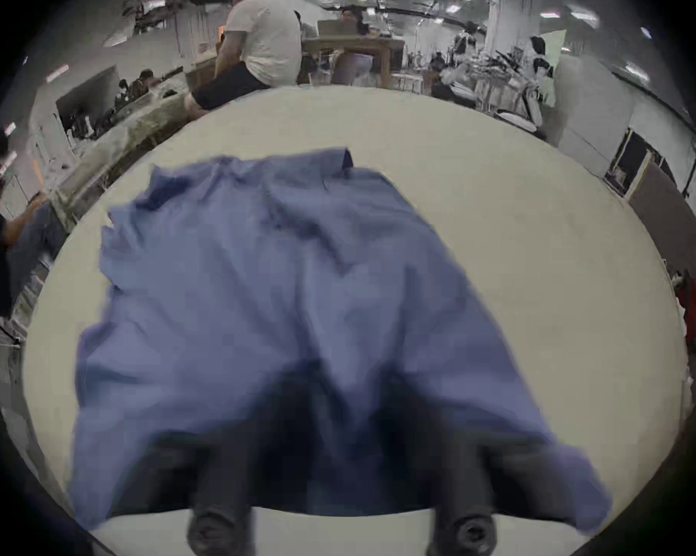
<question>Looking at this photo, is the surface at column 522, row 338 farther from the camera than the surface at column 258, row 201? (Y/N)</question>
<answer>N</answer>
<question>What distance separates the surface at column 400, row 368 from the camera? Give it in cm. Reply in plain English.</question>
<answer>The depth is 12.6cm.</answer>
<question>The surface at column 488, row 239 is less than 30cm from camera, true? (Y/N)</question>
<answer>Y</answer>
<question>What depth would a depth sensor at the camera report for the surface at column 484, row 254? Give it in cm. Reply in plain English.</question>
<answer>Roughly 15.1cm from the viewpoint.</answer>
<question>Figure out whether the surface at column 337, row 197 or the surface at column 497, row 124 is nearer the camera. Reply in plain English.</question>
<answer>Closer: the surface at column 337, row 197</answer>
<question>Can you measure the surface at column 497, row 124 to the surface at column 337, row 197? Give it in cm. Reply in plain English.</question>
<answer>About 65.6cm, straight-line.</answer>
